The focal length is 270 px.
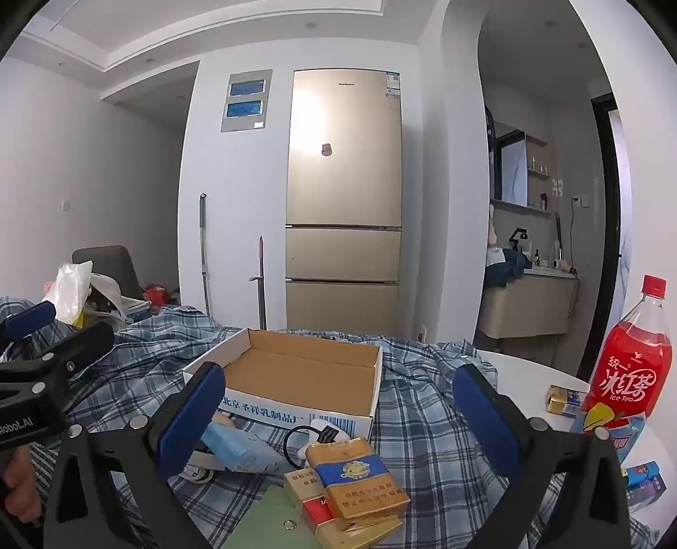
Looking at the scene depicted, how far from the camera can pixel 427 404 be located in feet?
1.018

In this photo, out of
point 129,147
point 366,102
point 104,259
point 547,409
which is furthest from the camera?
point 129,147

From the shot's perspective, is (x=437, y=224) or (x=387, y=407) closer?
(x=387, y=407)

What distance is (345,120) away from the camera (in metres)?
1.107

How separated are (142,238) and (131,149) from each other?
1139 mm

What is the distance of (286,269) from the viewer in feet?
4.038

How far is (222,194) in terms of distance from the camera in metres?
1.664

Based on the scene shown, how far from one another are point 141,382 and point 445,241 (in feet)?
4.433

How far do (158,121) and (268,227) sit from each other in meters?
2.709

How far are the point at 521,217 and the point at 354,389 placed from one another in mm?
1942

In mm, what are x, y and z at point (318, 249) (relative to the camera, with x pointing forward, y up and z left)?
(1211, 111, 90)

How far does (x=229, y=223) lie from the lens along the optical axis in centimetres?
169.6

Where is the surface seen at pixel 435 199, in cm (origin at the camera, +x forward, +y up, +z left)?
(143.1, 42.8, -55.0)

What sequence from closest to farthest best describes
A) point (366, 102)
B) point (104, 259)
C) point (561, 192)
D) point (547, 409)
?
point (547, 409) < point (104, 259) < point (366, 102) < point (561, 192)

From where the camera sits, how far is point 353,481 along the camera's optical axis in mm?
155

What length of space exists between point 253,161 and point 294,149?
0.636m

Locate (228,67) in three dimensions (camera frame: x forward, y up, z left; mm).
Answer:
(1490, 1604, 830)

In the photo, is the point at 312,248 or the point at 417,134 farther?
the point at 417,134

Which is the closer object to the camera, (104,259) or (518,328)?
(104,259)

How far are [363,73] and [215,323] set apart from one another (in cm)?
127.3

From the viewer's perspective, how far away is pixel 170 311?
0.493 metres

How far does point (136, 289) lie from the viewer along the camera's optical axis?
3.150ft

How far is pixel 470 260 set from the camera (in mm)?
1281
